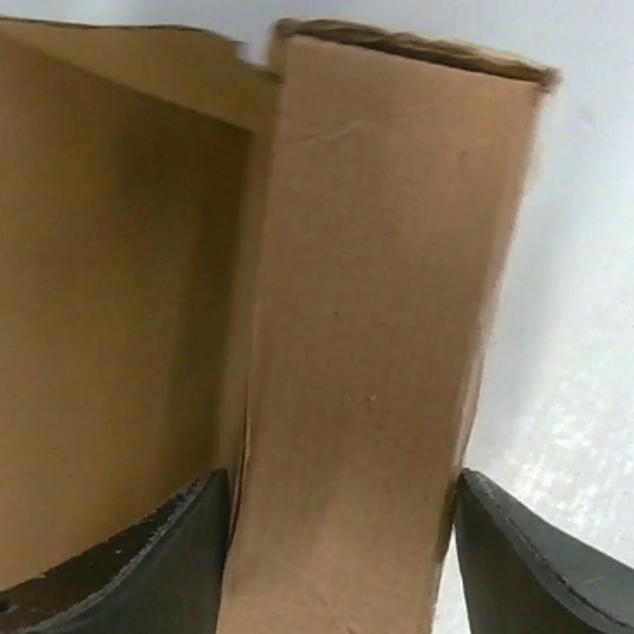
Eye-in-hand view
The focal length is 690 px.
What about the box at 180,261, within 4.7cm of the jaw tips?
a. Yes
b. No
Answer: b
